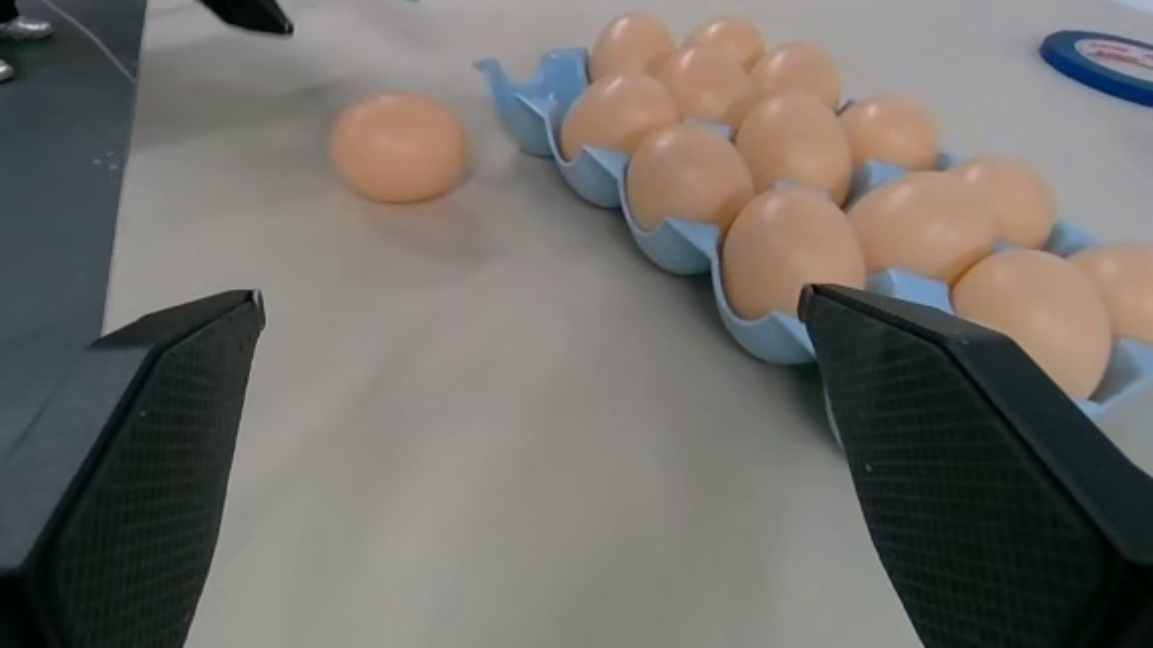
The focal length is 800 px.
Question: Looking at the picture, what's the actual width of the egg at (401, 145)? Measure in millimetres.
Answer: ~51 millimetres.

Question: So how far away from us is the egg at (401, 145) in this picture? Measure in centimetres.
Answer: ~28.1 centimetres.

